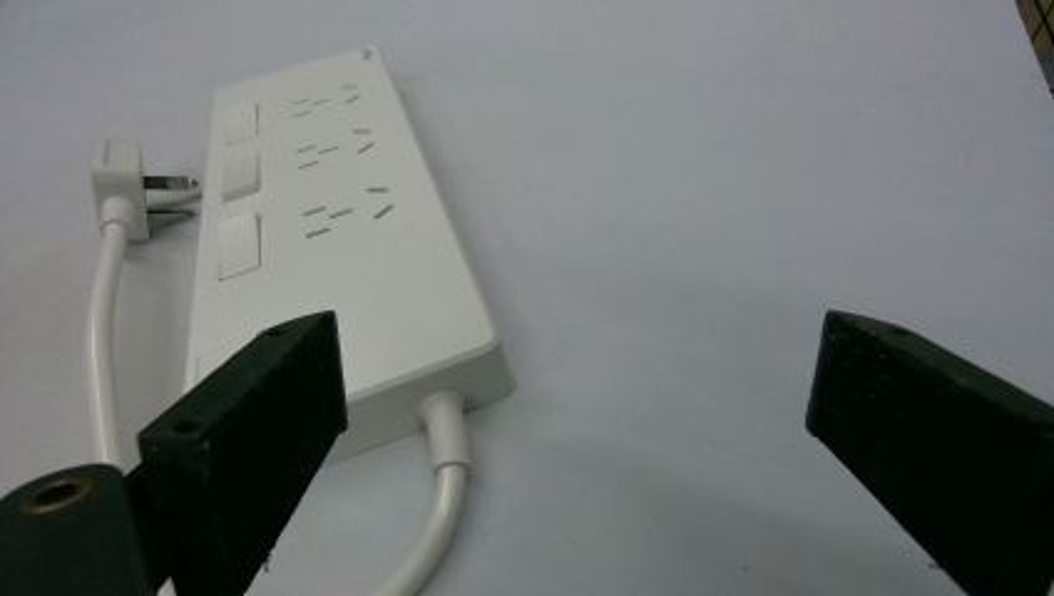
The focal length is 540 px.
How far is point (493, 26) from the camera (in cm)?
33.6
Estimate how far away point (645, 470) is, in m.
0.14
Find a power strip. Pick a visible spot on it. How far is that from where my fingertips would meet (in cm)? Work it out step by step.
Where the fingertips would meet: at (568, 329), depth ≈ 11.2 cm
Power strip: at (341, 224), depth ≈ 18.4 cm
Ahead = object depth − fingertip depth = 18.4 − 11.2 = 7.2 cm
Right of the fingertips ≈ -7.2 cm
Down from the fingertips ≈ -3.1 cm
Distance = √(ahead² + right² + down²) = √(7.2² + (-7.2)² + (-3.1)²) = 10.6 cm
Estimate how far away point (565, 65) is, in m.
0.29
